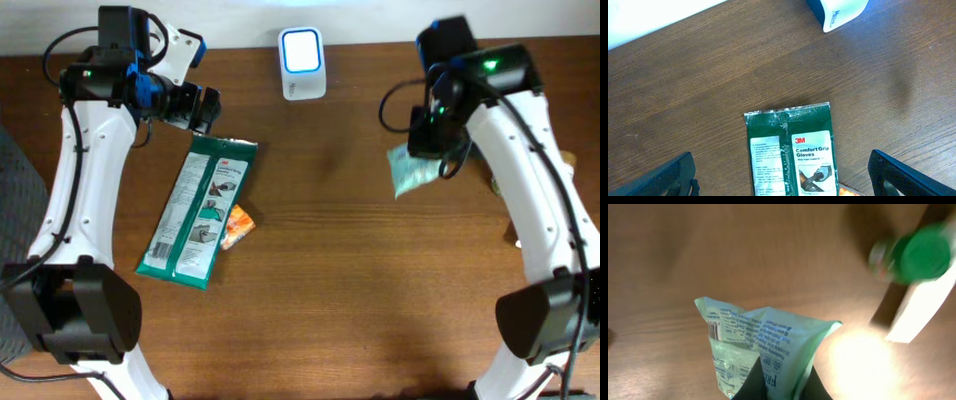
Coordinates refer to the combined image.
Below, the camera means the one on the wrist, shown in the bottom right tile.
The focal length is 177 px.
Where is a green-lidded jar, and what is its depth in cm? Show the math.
Pixel: (920, 252)
Opposite edges: (904, 236), (918, 281)
Span in the image = sqrt((918 - 904)^2 + (281 - 236)^2) = 47 px
True span ≈ 6.0 cm
Distance = focal length * true span / span in the image = 177 * 6.0 / 47 = 22.6 cm
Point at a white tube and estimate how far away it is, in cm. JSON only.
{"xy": [923, 310], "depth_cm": 28.3}
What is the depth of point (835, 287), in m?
0.30
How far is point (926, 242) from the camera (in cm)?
20.5
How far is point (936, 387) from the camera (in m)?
0.36
